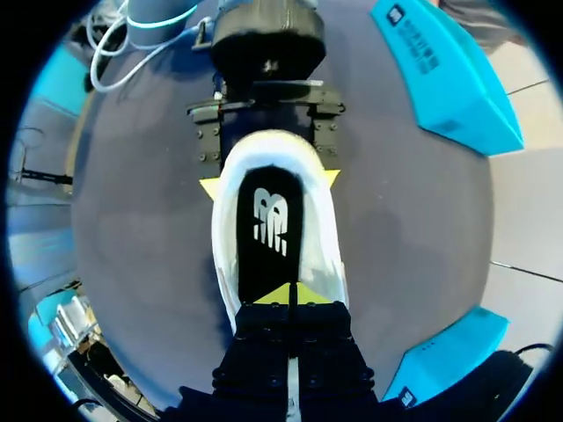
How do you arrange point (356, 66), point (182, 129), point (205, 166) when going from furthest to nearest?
point (356, 66), point (182, 129), point (205, 166)

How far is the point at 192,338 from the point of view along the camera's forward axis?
7.61 inches

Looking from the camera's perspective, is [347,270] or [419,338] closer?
[347,270]

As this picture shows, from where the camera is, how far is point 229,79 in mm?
103

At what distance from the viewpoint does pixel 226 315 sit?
0.651 ft

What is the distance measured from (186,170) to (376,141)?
0.240 m

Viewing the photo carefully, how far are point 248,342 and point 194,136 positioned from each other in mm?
218

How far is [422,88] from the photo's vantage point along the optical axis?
0.185 meters

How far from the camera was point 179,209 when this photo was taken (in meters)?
0.188

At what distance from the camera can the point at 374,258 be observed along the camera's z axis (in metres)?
0.218

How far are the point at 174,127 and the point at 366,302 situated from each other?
1.134ft

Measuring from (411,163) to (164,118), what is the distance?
0.352 metres

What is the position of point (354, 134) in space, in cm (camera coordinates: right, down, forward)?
(7.7, -10.4, 21.0)

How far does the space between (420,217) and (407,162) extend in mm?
83

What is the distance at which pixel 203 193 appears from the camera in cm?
19.1

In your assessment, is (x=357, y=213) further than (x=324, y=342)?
Yes

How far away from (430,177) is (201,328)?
1.317 feet

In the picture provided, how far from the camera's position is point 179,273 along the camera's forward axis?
0.623ft

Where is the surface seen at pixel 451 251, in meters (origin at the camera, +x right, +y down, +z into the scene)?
(0.285, 0.063, 0.240)

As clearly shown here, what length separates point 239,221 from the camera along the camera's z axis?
15.6 cm

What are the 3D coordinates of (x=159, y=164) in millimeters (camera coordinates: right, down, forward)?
(-169, -64, 182)

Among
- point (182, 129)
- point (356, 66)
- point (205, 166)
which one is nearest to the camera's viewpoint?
point (205, 166)

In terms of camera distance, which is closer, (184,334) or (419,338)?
(184,334)
